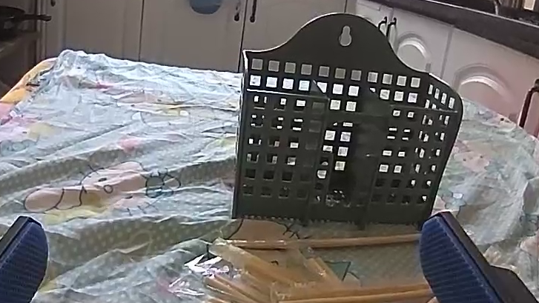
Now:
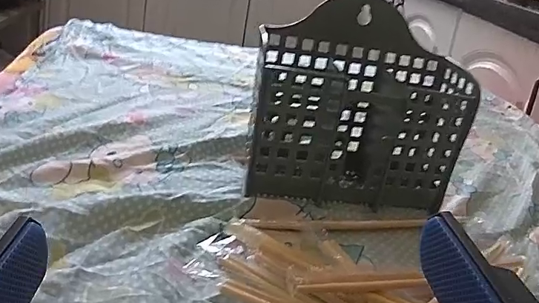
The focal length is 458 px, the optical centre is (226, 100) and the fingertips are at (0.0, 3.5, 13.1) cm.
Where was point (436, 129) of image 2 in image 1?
[421, 145]
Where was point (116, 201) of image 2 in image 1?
[105, 225]
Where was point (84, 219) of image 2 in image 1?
[74, 242]
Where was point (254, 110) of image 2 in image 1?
[239, 133]
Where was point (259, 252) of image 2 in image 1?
[245, 271]
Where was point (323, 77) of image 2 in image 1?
[306, 99]
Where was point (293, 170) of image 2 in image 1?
[279, 190]
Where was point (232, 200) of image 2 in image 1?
[219, 221]
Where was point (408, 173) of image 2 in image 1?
[394, 190]
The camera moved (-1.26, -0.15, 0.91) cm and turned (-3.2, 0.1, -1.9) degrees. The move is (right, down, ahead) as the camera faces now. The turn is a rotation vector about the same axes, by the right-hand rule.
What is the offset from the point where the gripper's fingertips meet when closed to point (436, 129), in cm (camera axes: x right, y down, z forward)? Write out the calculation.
Same point in image 1: (421, 145)
Lens distortion: too large to triangulate
Depth by eye ≈ 33.2 cm
Right of the camera ≈ 16.4 cm
Down from the camera ≈ 2.3 cm
From the fingertips = (right, down, depth) - fingertips = (16.4, 2.3, 33.2) - (0.0, 3.5, 13.1) = (16.4, -1.2, 20.1) cm
Between the fingers? no
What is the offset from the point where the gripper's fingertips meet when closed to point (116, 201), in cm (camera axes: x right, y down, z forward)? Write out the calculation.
Same point in image 1: (105, 225)
Lens distortion: too large to triangulate
Depth by eye ≈ 30.0 cm
Right of the camera ≈ -7.6 cm
Down from the camera ≈ 6.9 cm
From the fingertips = (right, down, depth) - fingertips = (-7.6, 6.9, 30.0) - (0.0, 3.5, 13.1) = (-7.6, 3.4, 16.9) cm
Between the fingers? no
